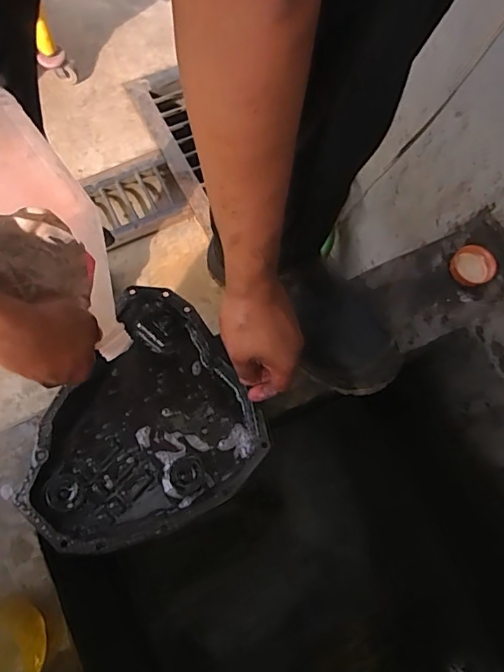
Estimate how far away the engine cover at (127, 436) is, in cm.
58.0
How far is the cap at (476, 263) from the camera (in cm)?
66.0
